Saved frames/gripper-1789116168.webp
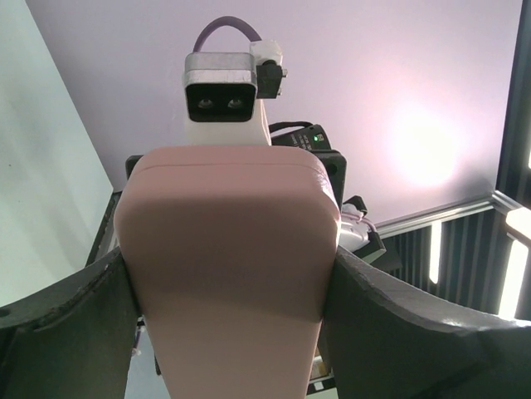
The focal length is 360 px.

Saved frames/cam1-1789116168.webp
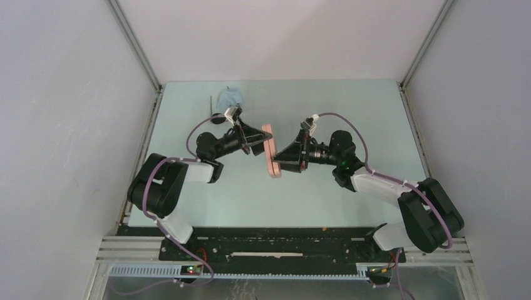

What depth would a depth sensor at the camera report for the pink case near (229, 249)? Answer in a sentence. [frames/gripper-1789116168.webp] The pink case near (229, 249) sits about 11cm away.
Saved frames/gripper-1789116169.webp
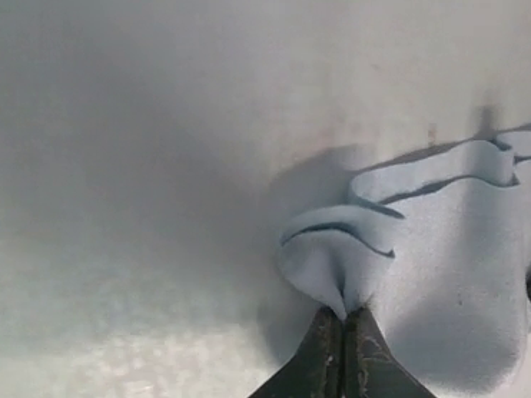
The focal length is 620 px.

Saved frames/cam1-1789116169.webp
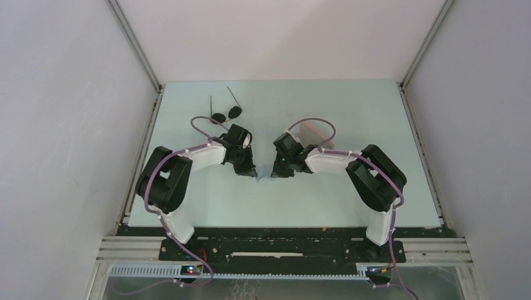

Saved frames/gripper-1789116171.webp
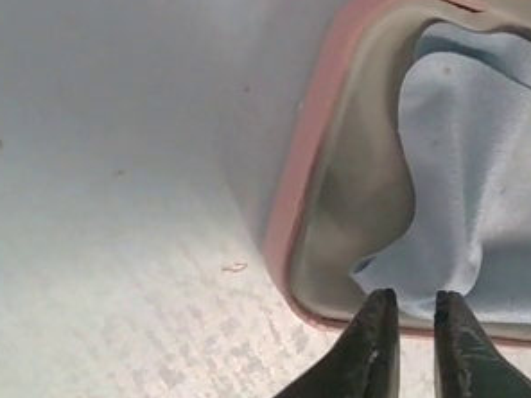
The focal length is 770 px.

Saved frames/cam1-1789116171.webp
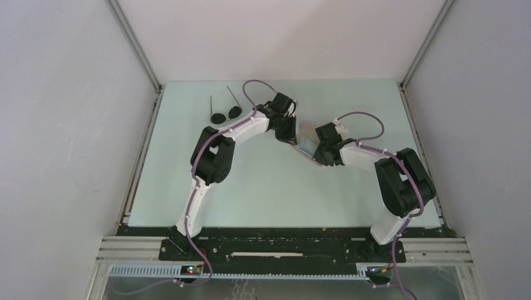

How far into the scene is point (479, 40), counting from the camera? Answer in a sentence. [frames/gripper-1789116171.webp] The camera is 14cm from point (479, 40).
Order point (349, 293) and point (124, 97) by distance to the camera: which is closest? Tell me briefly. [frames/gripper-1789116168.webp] Should be point (349, 293).
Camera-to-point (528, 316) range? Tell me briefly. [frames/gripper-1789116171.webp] 17cm, roughly.
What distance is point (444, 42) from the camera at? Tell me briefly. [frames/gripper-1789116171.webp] Looks like 14cm.
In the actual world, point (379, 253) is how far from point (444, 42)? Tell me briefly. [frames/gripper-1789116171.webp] Close to 5cm.
